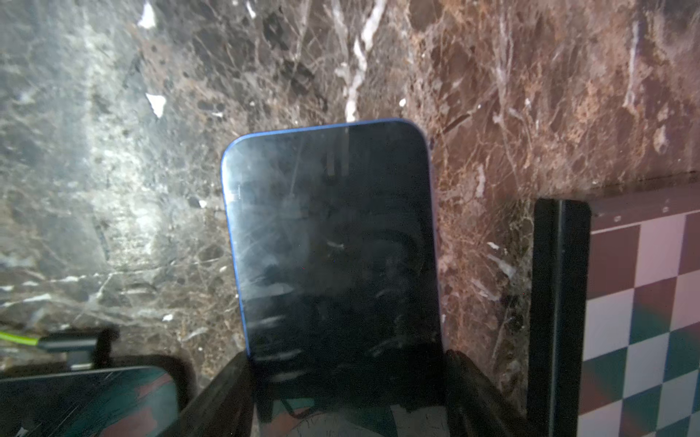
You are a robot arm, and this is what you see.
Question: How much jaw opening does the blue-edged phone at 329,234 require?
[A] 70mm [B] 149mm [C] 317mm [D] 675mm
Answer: [A]

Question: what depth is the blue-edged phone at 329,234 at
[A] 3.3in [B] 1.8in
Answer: [A]

